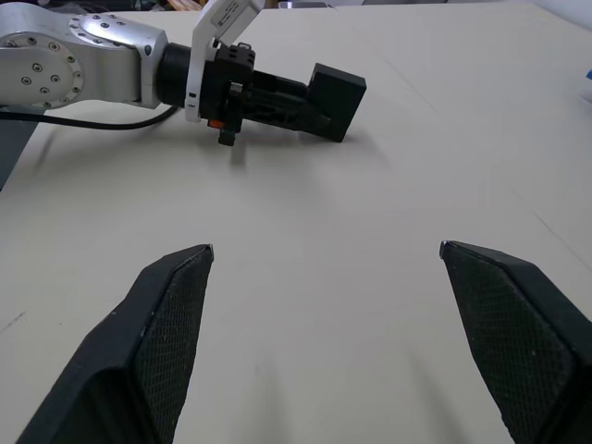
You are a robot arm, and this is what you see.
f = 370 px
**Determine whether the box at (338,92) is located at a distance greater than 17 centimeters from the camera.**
Yes

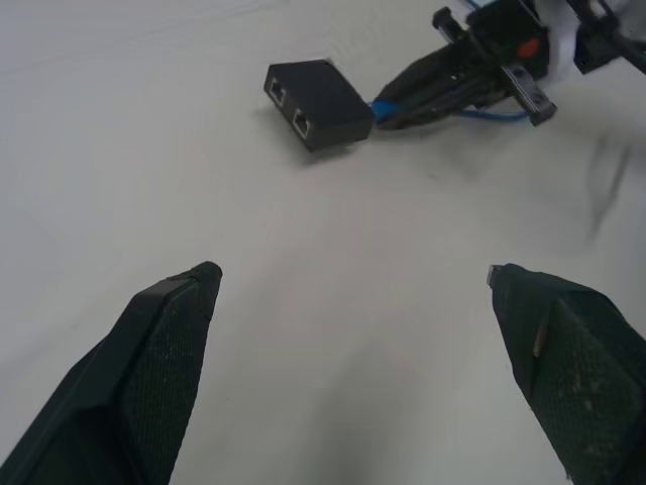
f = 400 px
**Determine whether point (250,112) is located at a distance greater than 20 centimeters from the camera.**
Yes

